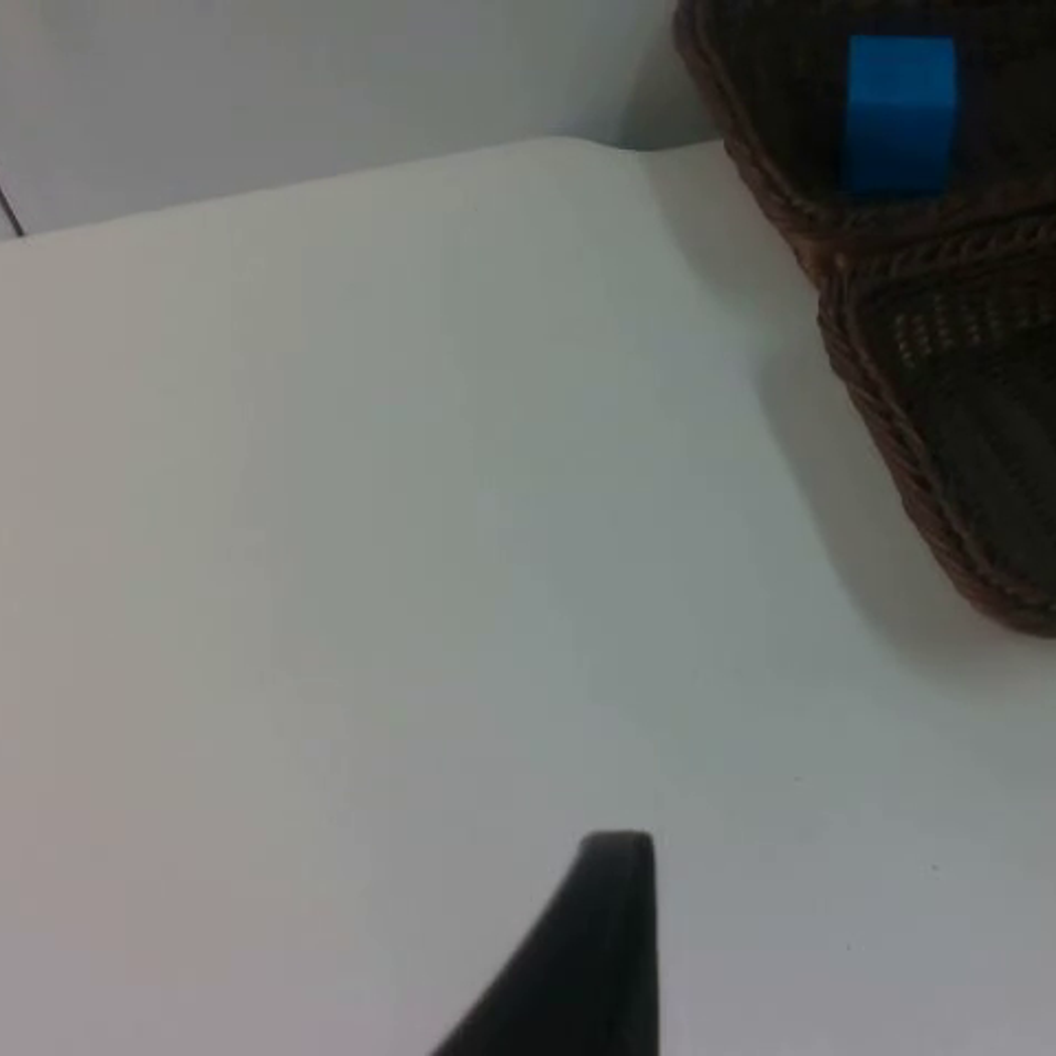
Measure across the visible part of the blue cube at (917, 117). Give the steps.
Actual size ≈ 5.1 cm
Edges: (843, 117), (958, 117)
Size in pixels = 958 − 843 = 115 px
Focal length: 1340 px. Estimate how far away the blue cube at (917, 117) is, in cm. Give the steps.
Distance from the camera = focal length × actual size ÷ size in pixels = 1340 × 5.1 ÷ 115 = 59.4 cm
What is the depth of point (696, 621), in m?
0.536
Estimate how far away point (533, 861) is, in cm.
47.8
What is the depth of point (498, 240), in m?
0.662
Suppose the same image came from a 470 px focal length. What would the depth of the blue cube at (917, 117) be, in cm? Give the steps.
Distance from the camera = focal length × actual size ÷ size in pixels = 470 × 5.1 ÷ 115 = 20.8 cm
